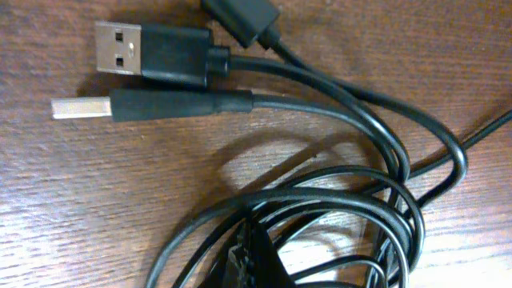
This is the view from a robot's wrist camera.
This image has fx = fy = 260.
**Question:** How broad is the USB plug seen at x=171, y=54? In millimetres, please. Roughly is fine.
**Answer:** 14

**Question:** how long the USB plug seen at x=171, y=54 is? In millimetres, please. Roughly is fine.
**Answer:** 35

